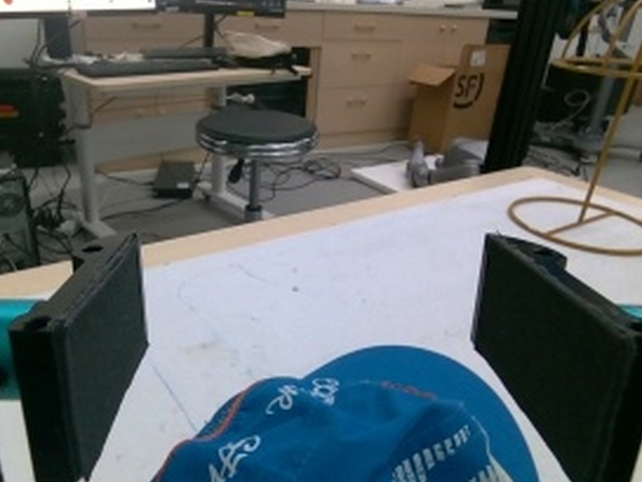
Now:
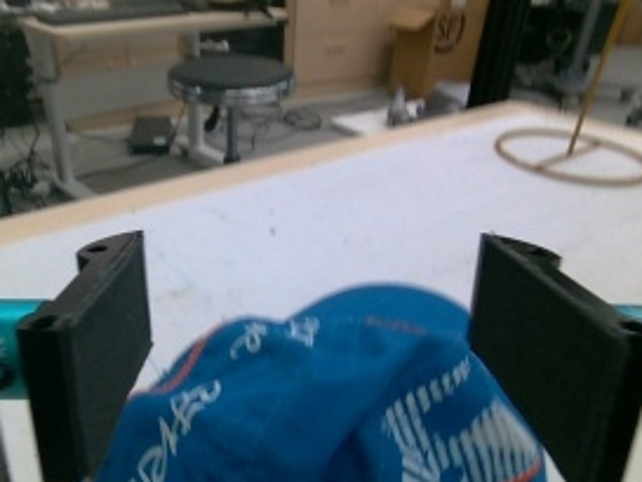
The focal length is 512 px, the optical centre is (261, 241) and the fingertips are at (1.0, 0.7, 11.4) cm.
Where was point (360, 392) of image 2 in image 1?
[375, 451]
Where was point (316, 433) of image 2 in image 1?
out of view
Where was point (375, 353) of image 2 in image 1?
[388, 417]
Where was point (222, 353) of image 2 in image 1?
[259, 411]
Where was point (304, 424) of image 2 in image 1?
[330, 474]
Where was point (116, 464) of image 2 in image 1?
out of view
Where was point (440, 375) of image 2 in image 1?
[443, 438]
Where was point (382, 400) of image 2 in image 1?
[393, 458]
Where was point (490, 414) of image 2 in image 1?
[486, 474]
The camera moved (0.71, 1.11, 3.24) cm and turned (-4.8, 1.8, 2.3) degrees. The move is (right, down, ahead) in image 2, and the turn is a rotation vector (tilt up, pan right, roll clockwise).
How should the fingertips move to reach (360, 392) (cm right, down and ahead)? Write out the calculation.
Match in image 1: (375, 451)
Lens distortion: small
With the camera's turn undone = (375, 451) rotated by (4.8, -1.8, -2.3) degrees = (362, 397)
Disparity in y = 397 - 392 = 5 px, too small to triangulate
Depth by eye: about 13.2 cm
Right of the camera = (x - centre x) * depth / focal length = (360 - 261) * 13.2 / 512 = 2.6 cm
Down from the camera = (y - centre y) * depth / focal length = (392 - 241) * 13.2 / 512 = 3.9 cm
Offset = (right, down, depth) - fingertips = (2.6, 3.9, 13.2) - (1.0, 0.7, 11.4) = (1.6, 3.2, 1.8) cm
Between the fingers? no
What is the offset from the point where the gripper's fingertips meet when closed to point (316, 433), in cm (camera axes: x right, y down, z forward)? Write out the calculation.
Match in image 1: out of view, so can't triangulate
Depth by eye: about 12.1 cm
Right of the camera = (x - centre x) * depth / focal length = (316 - 261) * 12.1 / 512 = 1.3 cm
Down from the camera = (y - centre y) * depth / focal length = (433 - 241) * 12.1 / 512 = 4.5 cm
Offset = (right, down, depth) - fingertips = (1.3, 4.5, 12.1) - (1.0, 0.7, 11.4) = (0.3, 3.8, 0.7) cm
Between the fingers? no
